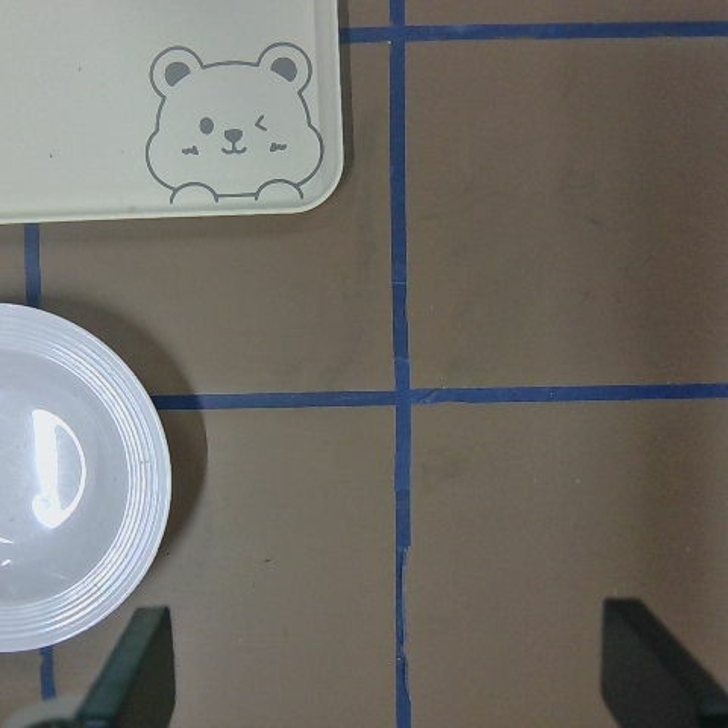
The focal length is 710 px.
Operator: How far off is the plate at column 5, row 451 from whoever took this picture?
Robot: 0.473 meters
Operator: How far ahead of the fingertips is the tray at column 18, row 109, measured along the gripper's pointing direction?
Robot: 0.324 meters
Operator: With respect to the gripper, is the plate at column 5, row 451 located on the left or on the right?
Robot: Left
